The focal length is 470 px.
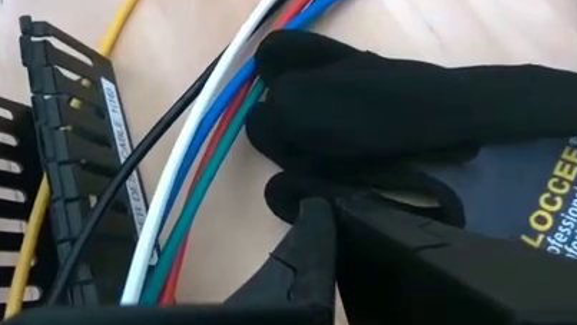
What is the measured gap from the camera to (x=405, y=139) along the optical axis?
144 millimetres

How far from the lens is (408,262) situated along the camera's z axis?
0.065 meters

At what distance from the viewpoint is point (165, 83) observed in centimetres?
20.4

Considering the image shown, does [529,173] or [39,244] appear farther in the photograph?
[39,244]

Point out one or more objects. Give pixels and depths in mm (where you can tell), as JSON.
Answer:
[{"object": "cables", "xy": [204, 131]}, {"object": "black glove printed LOCCEF", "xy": [573, 202], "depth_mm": 130}, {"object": "wires", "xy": [235, 102]}]

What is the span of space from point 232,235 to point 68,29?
0.145 metres

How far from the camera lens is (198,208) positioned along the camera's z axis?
0.167 metres

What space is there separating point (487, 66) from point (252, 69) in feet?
0.264

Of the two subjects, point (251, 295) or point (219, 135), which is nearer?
point (251, 295)

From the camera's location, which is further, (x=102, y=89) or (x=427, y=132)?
(x=102, y=89)

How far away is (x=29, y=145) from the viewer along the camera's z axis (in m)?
0.201

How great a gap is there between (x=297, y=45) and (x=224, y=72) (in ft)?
0.095

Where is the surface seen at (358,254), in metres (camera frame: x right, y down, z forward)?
(0.013, 0.017, 0.087)

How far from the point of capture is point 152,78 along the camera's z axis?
20.7 cm

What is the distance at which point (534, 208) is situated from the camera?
13.4 centimetres

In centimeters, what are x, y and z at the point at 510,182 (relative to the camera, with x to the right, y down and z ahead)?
(6.5, 0.6, 13.7)

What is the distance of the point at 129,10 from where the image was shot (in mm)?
220

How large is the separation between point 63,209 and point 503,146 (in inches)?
5.61
